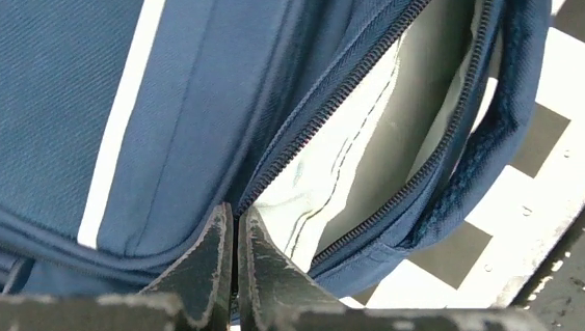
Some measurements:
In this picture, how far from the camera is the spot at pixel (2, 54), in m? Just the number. 0.192
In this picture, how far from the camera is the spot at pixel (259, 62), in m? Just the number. 0.175
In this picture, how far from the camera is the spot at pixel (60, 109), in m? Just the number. 0.190
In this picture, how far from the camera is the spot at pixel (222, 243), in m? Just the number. 0.107
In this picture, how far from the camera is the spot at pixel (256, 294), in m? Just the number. 0.079
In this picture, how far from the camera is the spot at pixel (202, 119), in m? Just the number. 0.182
